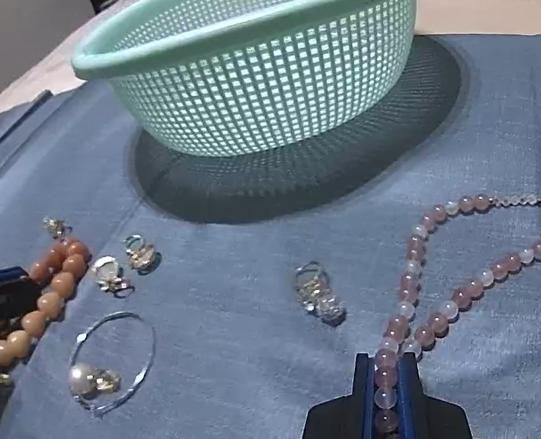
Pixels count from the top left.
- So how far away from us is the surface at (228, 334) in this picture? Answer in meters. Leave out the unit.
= 0.152
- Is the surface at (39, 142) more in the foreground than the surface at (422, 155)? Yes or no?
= no
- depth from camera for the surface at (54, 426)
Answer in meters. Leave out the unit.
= 0.148
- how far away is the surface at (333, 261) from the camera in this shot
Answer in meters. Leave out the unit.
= 0.159
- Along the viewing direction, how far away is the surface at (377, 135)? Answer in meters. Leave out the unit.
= 0.207
